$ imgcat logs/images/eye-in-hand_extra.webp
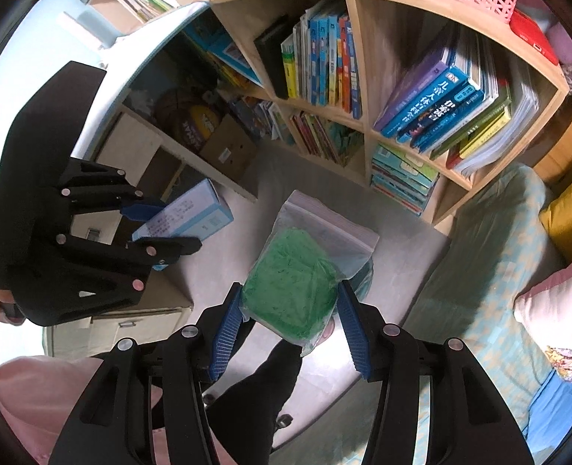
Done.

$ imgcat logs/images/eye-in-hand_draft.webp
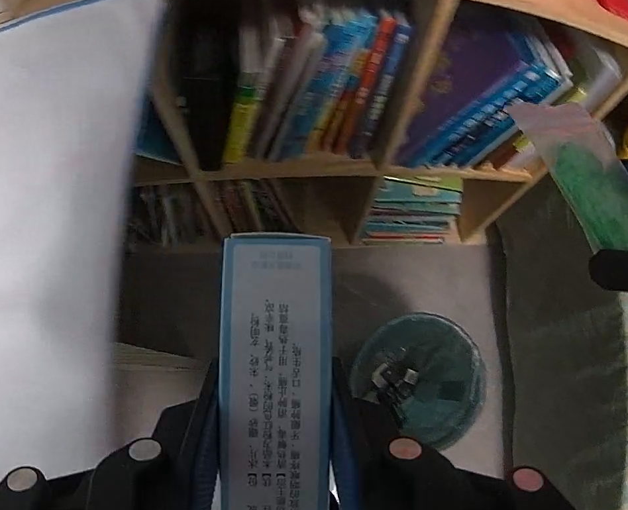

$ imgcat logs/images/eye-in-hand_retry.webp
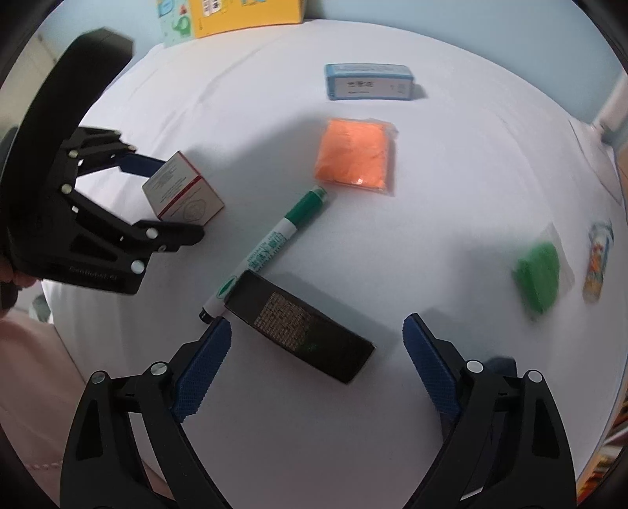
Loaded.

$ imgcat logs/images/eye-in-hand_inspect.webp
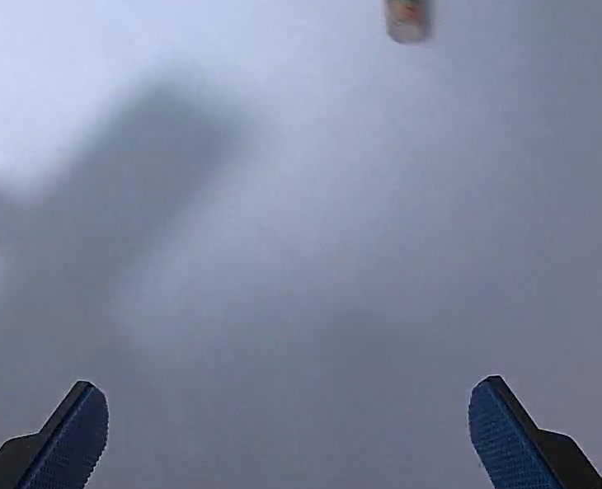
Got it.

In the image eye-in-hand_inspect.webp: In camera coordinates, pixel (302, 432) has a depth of 7.1 inches.
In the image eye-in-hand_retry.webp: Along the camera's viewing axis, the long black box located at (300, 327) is 4.3 inches out.
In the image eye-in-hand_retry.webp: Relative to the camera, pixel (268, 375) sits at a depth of 4.9 inches.
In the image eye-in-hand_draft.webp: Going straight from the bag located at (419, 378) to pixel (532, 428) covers 11.3 inches.
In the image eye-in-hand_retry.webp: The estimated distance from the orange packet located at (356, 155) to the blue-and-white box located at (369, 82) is 3.6 inches.
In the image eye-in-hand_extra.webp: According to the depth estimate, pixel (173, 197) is 42.8 inches from the camera.
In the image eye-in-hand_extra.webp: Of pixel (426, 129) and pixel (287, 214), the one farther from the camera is pixel (426, 129).
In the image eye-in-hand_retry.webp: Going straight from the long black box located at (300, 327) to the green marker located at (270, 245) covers 2.2 inches.
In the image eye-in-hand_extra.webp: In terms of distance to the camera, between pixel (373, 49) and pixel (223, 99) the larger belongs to pixel (223, 99).
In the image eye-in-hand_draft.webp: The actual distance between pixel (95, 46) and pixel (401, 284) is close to 33.1 inches.
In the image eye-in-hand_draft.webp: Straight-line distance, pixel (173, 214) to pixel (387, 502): 30.3 inches.
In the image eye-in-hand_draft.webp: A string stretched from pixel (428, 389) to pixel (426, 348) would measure 3.4 inches.
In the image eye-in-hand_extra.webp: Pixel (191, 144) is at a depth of 27.7 inches.
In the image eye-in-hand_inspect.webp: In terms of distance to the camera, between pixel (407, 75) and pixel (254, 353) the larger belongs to pixel (407, 75).
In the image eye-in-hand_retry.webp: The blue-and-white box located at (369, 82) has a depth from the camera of 6.7 inches.
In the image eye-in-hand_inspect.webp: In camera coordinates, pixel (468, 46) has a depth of 9.6 inches.
